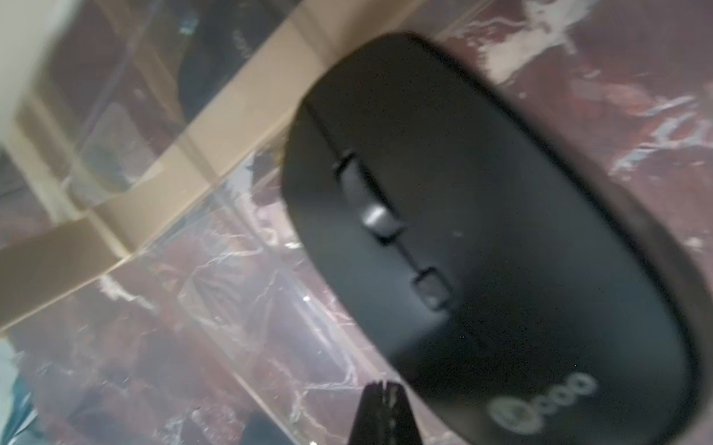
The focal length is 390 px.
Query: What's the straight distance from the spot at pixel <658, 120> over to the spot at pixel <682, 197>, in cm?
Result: My estimate is 3.1 cm.
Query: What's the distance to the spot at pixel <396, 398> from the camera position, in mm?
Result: Around 89 mm.
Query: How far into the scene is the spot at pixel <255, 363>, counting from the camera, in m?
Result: Its depth is about 0.299 m.
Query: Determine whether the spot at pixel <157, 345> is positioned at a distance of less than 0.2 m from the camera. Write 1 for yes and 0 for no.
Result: 0
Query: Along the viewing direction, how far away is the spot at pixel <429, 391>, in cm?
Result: The spot at pixel <429, 391> sits about 9.0 cm away.
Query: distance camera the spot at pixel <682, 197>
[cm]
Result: The spot at pixel <682, 197> sits about 14.5 cm away.
